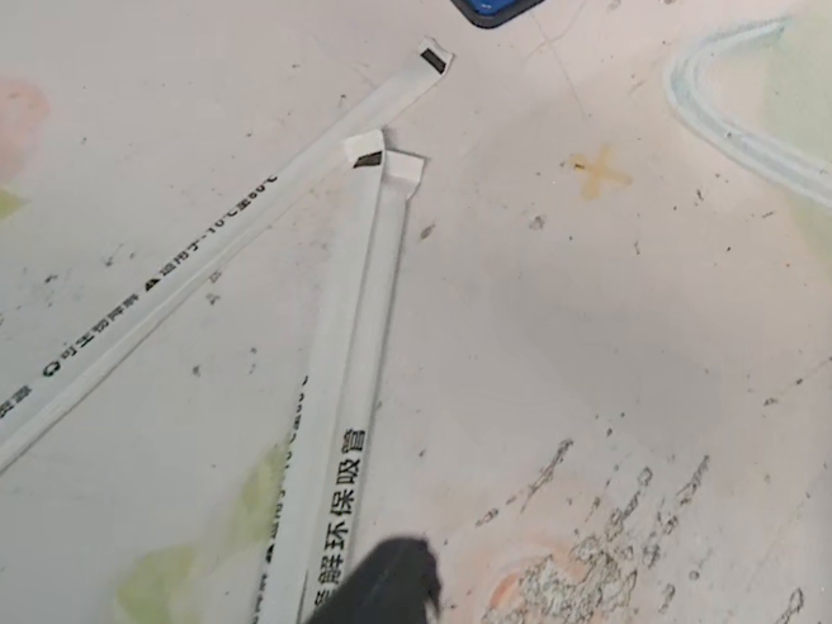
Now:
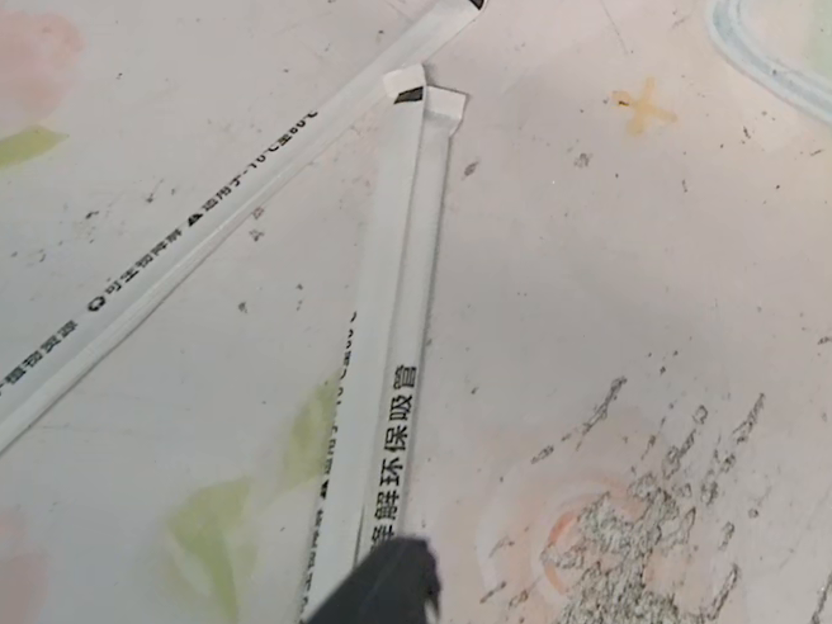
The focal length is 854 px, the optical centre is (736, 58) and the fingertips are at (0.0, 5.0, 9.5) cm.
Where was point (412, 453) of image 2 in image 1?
[357, 516]
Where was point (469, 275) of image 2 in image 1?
[422, 338]
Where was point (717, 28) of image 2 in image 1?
[674, 91]
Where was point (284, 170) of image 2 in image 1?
[243, 234]
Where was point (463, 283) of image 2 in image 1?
[415, 346]
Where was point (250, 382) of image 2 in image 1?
[200, 446]
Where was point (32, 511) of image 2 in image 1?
out of view
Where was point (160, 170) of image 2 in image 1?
[120, 234]
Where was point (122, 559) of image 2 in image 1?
out of view
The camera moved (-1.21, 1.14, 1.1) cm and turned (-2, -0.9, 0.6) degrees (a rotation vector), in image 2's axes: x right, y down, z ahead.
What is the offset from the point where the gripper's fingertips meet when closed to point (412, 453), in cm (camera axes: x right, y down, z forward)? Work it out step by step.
In image 1: (357, 516)
Lens distortion: small
With the camera's turn undone = (357, 516) rotated by (2, 0.9, -0.6) degrees = (384, 479)
Disparity in x = 384 - 412 = -28 px
Pixels from centre = 384 - 736 = -352 px
Depth = (focal length · move right - pixels from centre · move ahead) / disparity = (854 · (-1.21) - (-352) · 1.1) / (-28) = (-1033.34 - (-387.2)) / (-28) = -646.14 / (-28) = 23.1 cm
Right of the camera ≈ -8.7 cm
Down from the camera ≈ 9.9 cm
From the fingertips = (right, down, depth) - fingertips = (-8.7, 9.9, 23.1) - (0.0, 5.0, 9.5) = (-8.7, 4.9, 13.6) cm
Between the fingers? no
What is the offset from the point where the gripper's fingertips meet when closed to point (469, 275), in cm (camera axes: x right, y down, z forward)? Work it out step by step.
In image 1: (422, 338)
Lens distortion: small, but non-square pixels can throw off triangulation
Estimated depth ≈ 25.8 cm
Right of the camera ≈ -8.0 cm
Down from the camera ≈ 6.1 cm
From the fingertips = (right, down, depth) - fingertips = (-8.0, 6.1, 25.8) - (0.0, 5.0, 9.5) = (-8.0, 1.1, 16.3) cm
Between the fingers? no
